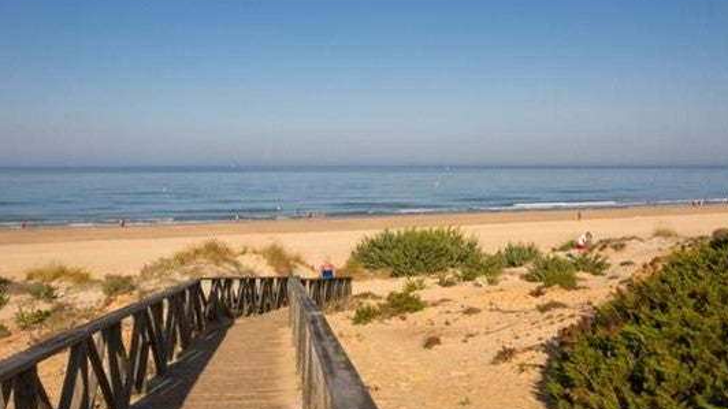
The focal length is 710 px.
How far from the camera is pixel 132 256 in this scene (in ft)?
98.6

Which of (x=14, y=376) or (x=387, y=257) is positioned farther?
(x=387, y=257)

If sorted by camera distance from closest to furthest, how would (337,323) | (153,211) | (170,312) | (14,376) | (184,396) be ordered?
(14,376), (184,396), (170,312), (337,323), (153,211)

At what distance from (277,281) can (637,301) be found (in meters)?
12.4

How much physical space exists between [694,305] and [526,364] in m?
3.55

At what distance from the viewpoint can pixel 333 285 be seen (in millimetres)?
18971

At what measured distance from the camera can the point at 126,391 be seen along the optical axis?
5859 mm

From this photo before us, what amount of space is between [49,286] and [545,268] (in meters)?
13.8

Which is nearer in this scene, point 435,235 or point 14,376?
point 14,376

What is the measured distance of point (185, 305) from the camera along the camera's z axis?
33.4 ft

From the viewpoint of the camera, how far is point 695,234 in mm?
34101

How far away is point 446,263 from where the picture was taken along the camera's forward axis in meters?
25.7

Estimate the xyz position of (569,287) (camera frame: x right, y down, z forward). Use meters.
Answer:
(4.75, 1.93, 16.47)

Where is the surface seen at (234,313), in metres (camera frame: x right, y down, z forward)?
(-2.73, 2.31, 14.99)

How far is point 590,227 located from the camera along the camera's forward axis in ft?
136

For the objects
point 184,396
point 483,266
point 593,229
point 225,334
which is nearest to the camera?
point 184,396

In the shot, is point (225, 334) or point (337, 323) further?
point (337, 323)

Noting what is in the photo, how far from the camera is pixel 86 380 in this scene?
4.60 meters

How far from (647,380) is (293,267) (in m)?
20.4

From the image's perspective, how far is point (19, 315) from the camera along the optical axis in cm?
1641

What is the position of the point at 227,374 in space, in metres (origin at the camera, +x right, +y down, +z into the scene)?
(-1.53, 1.90, 7.95)

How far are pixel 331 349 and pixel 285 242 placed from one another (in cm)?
3167

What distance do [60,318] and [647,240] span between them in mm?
19478
